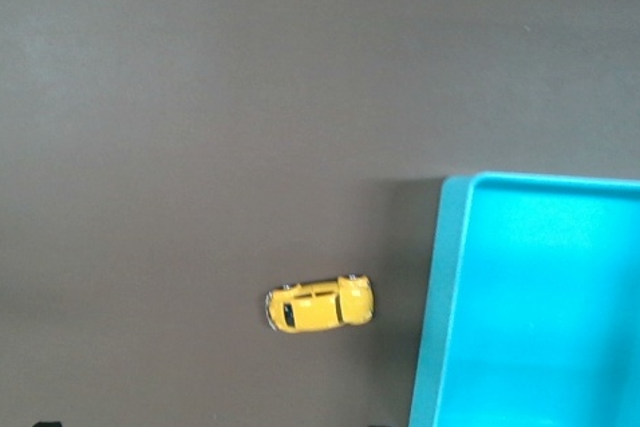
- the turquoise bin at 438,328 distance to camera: 18.4 inches
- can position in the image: can not found
